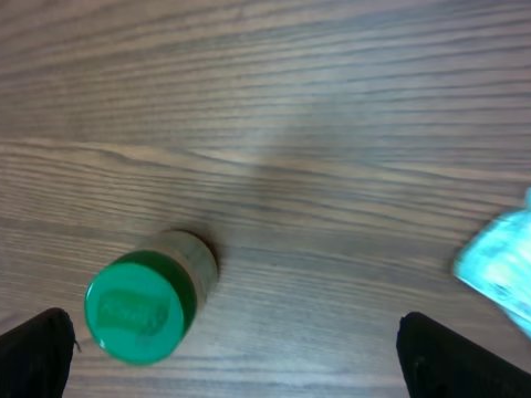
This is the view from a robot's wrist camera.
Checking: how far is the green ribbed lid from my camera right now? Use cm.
Somewhere near 21.1 cm.

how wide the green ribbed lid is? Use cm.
Looks like 6.9 cm.

